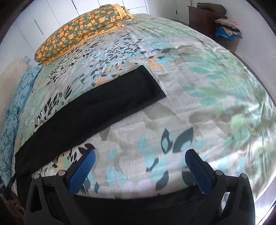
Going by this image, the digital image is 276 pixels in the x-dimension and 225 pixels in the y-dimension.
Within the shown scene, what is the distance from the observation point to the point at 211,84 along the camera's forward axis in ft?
0.737

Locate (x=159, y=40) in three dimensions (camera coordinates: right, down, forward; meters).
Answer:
(0.090, -0.347, 0.367)

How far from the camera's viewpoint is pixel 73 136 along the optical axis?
250 millimetres

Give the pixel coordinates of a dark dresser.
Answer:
[202,15]

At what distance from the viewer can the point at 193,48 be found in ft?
1.000

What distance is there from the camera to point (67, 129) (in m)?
0.266

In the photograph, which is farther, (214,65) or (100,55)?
(100,55)

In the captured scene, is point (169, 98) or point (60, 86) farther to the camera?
point (60, 86)

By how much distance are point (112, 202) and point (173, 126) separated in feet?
0.646

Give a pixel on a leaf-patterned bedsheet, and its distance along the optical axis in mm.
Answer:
[198,83], 237 mm

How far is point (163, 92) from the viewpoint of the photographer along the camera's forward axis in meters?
0.249

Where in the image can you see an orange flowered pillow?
(81,29)

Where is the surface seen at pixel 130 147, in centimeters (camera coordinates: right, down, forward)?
(-1.7, 5.7, 20.5)

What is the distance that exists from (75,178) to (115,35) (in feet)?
2.441

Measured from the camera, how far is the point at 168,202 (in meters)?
0.135

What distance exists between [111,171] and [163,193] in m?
0.109

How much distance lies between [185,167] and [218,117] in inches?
5.08

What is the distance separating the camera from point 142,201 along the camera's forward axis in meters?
0.146

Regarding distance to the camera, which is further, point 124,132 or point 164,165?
point 124,132

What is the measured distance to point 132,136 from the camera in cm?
21.6
